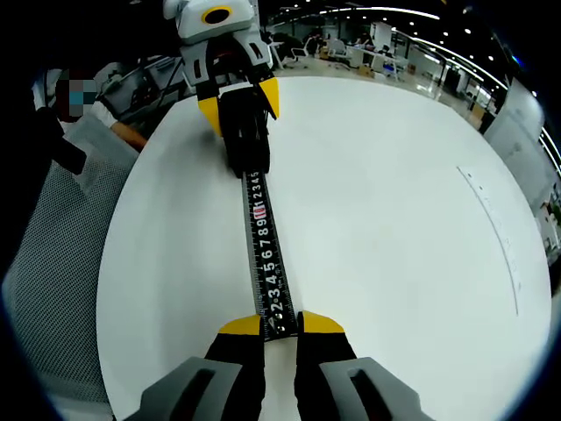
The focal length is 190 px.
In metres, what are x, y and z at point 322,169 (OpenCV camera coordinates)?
(0.042, -0.057, 0.188)

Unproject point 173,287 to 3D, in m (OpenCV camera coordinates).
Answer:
(-0.093, 0.055, 0.134)

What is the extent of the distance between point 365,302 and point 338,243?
0.175 ft

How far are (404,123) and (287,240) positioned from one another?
1.012 ft

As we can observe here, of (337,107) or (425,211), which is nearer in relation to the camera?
(425,211)

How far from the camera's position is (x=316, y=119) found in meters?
0.240

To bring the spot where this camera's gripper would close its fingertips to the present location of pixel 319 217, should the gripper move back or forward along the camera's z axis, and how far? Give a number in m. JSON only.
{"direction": "forward", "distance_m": 0.035}

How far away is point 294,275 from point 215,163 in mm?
156

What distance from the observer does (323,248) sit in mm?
146

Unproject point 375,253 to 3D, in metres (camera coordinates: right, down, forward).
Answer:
(0.079, 0.025, 0.142)

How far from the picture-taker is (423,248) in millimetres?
139

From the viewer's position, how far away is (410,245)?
0.142m

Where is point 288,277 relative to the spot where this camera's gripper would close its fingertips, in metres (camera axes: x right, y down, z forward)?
(0.001, -0.020, 0.011)

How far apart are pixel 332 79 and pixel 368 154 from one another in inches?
14.50

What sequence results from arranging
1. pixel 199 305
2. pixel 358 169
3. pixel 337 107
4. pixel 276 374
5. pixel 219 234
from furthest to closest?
pixel 337 107 > pixel 358 169 > pixel 219 234 > pixel 199 305 > pixel 276 374

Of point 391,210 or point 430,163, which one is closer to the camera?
point 391,210

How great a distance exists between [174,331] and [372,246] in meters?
0.182

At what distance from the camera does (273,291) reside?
0.119 meters

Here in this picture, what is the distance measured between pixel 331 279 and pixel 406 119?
335 millimetres

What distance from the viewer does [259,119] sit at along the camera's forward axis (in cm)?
17.1

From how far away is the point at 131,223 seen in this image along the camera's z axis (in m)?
0.168

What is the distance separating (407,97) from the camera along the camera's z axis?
1.071 feet

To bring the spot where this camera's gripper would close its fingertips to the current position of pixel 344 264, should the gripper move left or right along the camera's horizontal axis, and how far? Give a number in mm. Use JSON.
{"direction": "right", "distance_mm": 45}

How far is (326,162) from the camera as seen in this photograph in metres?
0.193

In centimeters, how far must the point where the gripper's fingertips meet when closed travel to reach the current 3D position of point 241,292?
3.7

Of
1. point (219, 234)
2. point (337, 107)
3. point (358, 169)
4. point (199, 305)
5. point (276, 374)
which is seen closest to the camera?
point (276, 374)
